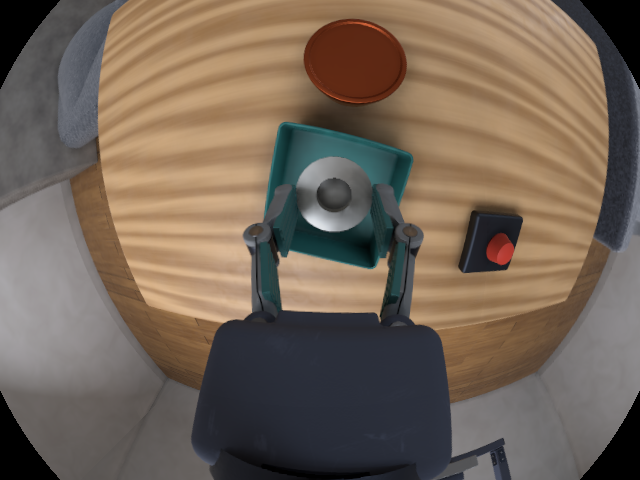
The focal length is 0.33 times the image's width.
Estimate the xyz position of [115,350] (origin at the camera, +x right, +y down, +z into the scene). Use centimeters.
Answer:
(-259.5, 140.2, 153.6)

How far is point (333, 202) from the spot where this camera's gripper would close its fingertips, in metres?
0.017

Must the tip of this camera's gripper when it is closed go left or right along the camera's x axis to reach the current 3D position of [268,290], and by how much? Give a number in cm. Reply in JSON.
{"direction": "left", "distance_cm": 2.9}

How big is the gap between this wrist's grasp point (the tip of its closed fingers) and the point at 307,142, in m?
0.147

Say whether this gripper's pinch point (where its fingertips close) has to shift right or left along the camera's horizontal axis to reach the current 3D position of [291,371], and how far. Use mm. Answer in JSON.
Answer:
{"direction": "left", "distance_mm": 16}

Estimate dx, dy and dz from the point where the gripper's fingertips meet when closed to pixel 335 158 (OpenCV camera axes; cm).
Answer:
(0.1, -3.3, -0.6)

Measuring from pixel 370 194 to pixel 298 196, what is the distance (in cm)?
4.8

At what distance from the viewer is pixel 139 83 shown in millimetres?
200

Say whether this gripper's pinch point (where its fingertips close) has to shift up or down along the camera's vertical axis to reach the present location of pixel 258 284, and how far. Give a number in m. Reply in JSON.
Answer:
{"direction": "down", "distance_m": 0.037}

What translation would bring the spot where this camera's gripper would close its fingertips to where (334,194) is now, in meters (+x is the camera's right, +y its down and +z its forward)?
(0.001, -0.013, 0.012)

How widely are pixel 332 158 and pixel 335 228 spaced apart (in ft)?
0.159

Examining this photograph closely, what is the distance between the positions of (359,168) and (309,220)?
0.049m

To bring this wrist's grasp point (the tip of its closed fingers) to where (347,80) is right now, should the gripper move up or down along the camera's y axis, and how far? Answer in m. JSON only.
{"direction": "up", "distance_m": 0.136}

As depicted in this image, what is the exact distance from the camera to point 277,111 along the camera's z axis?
22.8 cm

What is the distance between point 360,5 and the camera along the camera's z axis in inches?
5.94

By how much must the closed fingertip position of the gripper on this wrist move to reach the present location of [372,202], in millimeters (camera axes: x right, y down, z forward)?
(26, -5, 1)

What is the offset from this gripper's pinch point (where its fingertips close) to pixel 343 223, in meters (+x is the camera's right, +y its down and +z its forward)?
(0.007, 0.008, 0.012)

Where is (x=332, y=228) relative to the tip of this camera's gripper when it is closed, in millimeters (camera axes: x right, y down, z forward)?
(0, 11, 15)

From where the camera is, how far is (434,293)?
32.2 centimetres

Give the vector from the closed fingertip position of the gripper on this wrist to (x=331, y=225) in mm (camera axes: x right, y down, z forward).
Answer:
(-1, 9, 14)
